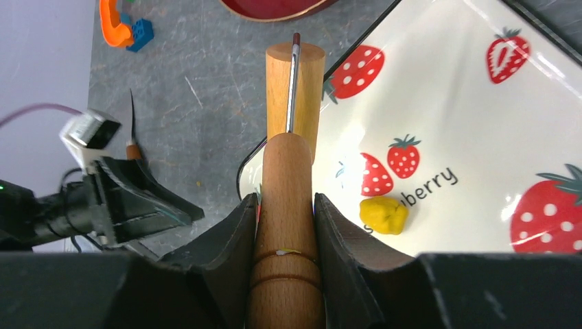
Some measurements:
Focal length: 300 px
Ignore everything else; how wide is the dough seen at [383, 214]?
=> 4.6 cm
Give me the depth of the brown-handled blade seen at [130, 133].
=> 57.9 cm
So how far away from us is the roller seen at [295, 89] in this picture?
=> 17.8 cm
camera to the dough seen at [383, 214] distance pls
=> 28.7 cm
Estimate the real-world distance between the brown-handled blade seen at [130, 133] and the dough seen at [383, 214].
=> 51.0 cm
